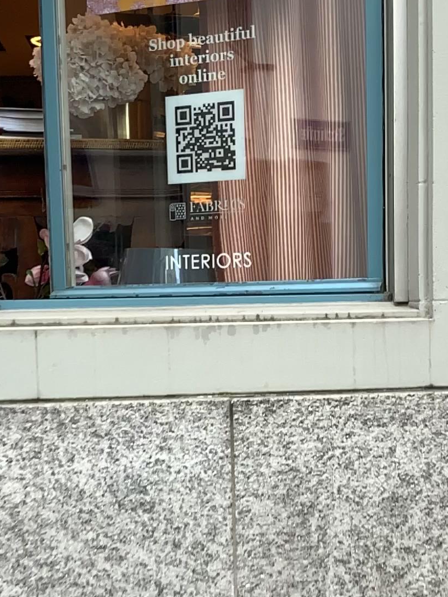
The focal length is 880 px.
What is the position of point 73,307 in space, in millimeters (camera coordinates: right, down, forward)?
(-297, 19, 1775)

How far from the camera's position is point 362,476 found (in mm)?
1714

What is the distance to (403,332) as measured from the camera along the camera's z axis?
1753 millimetres

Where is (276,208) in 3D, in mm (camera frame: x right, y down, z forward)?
(129, -221, 2187)

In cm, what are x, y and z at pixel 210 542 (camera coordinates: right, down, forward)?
(-3, 48, 170)

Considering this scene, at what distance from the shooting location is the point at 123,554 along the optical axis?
5.56 ft

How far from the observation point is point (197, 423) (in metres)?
1.71

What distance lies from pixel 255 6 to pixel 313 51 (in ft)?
0.66

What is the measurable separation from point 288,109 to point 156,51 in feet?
1.20

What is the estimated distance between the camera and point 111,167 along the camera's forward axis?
251 centimetres

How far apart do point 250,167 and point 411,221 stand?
1.91ft

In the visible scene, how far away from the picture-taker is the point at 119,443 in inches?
66.9

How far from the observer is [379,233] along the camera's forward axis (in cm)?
189

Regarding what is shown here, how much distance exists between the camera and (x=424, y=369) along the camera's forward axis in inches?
68.6

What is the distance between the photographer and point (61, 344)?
1.72 m
